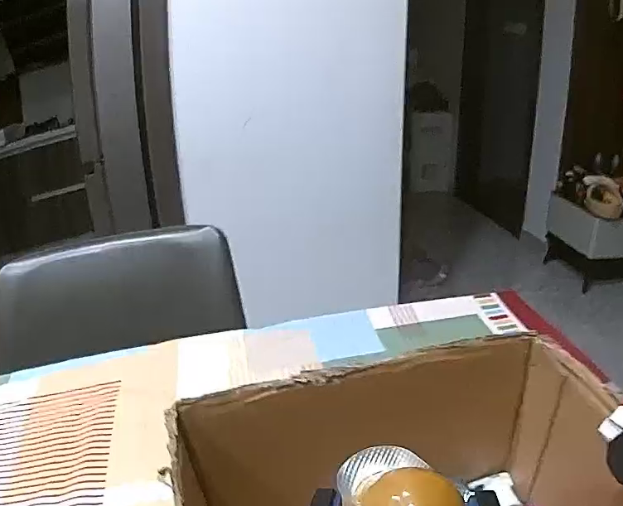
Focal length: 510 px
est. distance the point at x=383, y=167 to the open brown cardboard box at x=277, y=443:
118 cm
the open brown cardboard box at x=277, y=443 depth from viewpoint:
28 cm
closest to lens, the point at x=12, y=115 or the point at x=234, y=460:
the point at x=234, y=460
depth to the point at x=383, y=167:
139 cm
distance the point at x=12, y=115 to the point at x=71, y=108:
51 cm
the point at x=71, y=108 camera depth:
322 cm
